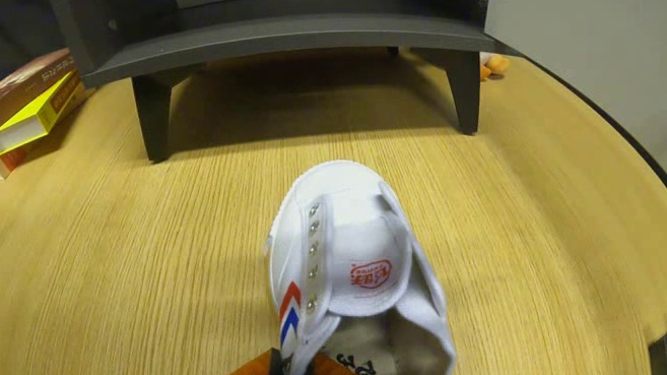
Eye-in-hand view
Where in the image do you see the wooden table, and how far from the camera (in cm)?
column 92, row 278, 20 centimeters
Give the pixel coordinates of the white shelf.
I can't tell, because I don't see any white shelf.
